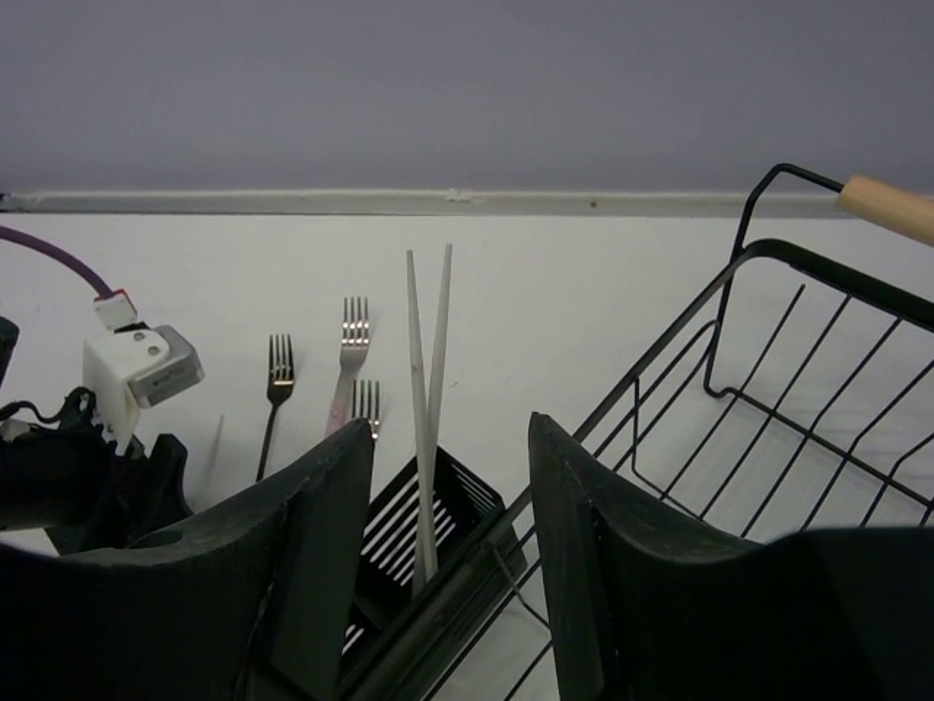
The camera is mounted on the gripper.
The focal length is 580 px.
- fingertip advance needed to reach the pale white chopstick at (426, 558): 0.026 m
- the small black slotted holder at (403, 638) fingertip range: 0.138 m
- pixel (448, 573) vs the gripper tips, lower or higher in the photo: lower
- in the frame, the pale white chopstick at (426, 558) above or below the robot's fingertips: below
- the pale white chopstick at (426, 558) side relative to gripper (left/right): left
